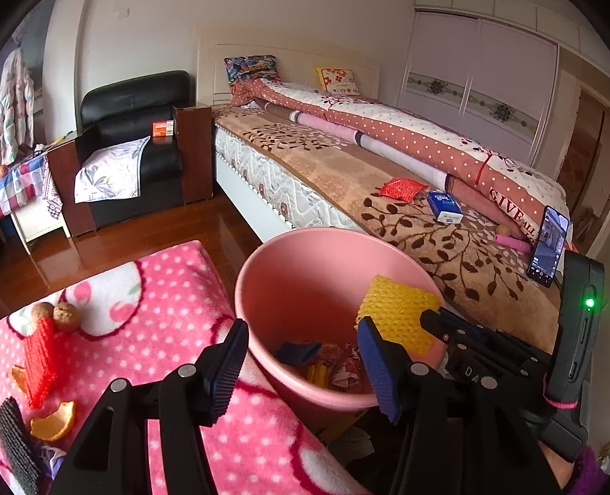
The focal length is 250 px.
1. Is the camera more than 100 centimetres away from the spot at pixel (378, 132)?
no
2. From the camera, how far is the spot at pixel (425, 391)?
The spot at pixel (425, 391) sits about 6.1 centimetres away.
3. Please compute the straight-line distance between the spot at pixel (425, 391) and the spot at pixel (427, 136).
Straight line: 62.2 centimetres.
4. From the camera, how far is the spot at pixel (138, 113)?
Somewhere near 112.8 centimetres.
